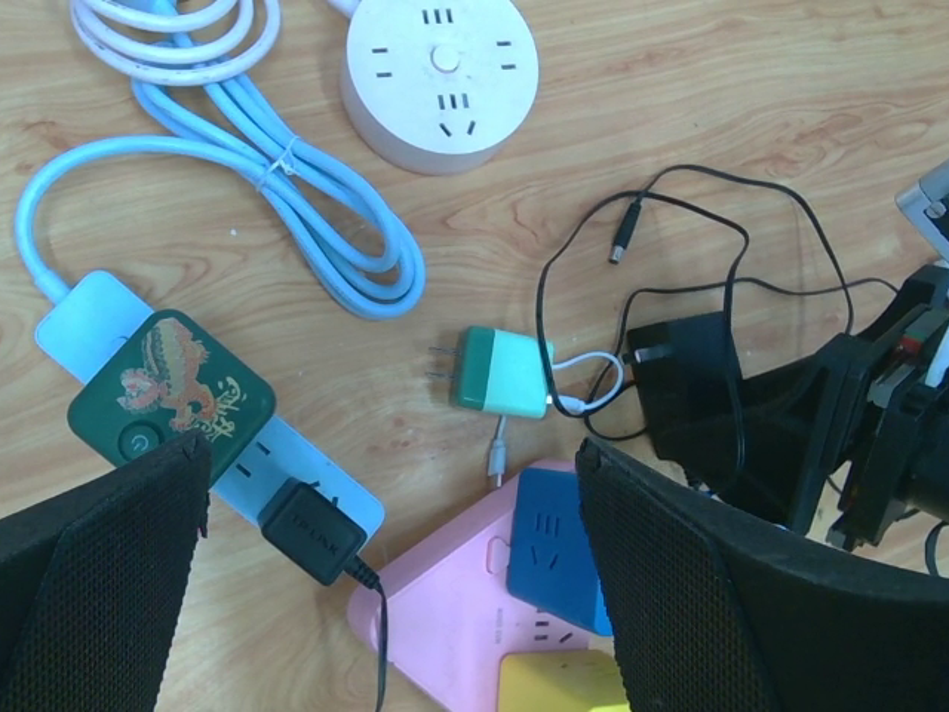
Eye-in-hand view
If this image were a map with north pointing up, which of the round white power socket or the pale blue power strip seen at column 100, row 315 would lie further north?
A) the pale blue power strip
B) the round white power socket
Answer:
B
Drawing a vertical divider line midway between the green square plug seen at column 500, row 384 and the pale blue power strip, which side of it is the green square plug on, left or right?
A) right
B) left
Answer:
A
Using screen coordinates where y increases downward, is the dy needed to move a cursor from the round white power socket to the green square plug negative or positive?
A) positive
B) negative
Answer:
A
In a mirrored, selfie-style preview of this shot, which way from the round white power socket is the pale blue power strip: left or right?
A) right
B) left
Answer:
A
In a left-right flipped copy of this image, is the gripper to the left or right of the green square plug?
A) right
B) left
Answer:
A
